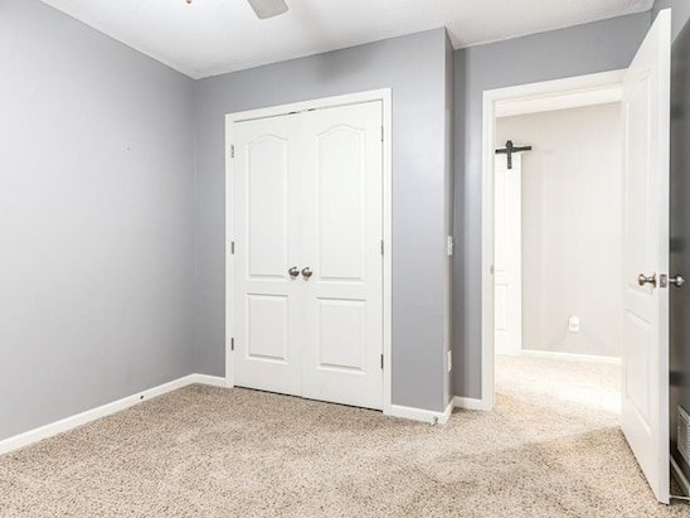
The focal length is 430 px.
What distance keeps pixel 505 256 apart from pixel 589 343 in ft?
3.67

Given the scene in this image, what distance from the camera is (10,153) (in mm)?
2230

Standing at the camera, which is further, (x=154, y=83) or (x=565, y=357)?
(x=565, y=357)

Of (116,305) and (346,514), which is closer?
(346,514)

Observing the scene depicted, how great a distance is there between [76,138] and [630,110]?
3062mm

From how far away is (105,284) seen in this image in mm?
2742

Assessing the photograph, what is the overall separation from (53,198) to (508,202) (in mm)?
3795

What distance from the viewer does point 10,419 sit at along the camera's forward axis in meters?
2.25

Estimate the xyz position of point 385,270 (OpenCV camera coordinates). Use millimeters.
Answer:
(263, 72, 2748)

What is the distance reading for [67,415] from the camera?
2519 millimetres

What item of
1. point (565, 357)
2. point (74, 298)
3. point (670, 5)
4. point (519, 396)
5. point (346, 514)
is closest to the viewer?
point (346, 514)

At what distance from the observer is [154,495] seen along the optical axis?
5.97 feet

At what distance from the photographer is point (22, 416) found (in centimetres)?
230

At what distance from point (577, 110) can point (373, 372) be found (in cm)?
324

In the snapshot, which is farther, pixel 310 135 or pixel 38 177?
pixel 310 135

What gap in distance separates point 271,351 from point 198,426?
0.77 metres

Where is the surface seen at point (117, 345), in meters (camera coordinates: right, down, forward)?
(-1.48, 0.57, 2.83)

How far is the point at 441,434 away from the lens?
2432mm

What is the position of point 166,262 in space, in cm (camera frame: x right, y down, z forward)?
(-131, 3, 320)

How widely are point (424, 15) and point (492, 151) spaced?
90 centimetres

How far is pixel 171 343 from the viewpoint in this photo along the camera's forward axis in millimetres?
3252

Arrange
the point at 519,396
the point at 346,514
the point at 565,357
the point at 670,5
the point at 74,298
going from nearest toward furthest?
the point at 346,514
the point at 670,5
the point at 74,298
the point at 519,396
the point at 565,357

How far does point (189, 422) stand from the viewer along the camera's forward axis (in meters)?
2.61
